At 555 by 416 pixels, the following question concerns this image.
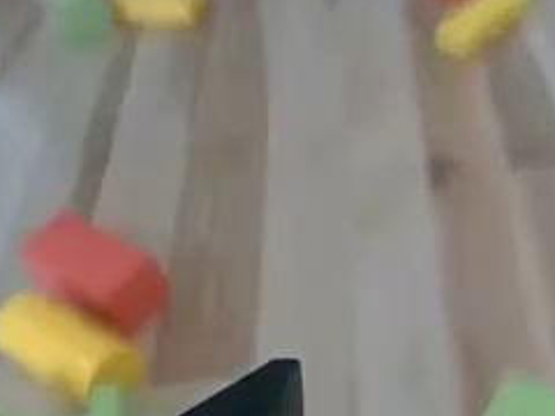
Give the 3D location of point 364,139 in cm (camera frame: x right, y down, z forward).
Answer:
(5.1, -3.8, 42.9)

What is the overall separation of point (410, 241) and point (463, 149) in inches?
2.92

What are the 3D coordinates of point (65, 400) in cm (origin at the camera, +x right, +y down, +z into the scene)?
(-9.0, 8.5, 34.4)

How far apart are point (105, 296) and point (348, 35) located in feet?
0.838

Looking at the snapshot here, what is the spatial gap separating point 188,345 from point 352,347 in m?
0.075

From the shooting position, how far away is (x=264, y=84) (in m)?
0.482

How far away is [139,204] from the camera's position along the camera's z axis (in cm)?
42.4

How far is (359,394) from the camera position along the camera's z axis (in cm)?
31.4

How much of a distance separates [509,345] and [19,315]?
0.213 meters

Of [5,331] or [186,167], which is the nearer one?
[5,331]

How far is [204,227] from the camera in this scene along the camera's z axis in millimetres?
403

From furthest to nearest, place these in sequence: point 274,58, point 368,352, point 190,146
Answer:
point 274,58 → point 190,146 → point 368,352

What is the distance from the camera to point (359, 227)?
0.382 m

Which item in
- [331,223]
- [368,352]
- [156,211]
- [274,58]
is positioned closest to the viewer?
[368,352]

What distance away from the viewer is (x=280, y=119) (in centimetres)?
45.5

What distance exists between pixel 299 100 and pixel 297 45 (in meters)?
0.060

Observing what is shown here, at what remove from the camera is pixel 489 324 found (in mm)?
325

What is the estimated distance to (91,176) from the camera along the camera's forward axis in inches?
17.68

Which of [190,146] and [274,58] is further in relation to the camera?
[274,58]

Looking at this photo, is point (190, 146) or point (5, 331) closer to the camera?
point (5, 331)

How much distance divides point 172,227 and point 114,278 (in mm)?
65

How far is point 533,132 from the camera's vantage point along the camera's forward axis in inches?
16.07

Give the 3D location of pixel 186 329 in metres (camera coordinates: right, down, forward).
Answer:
(-0.040, 0.057, 0.358)
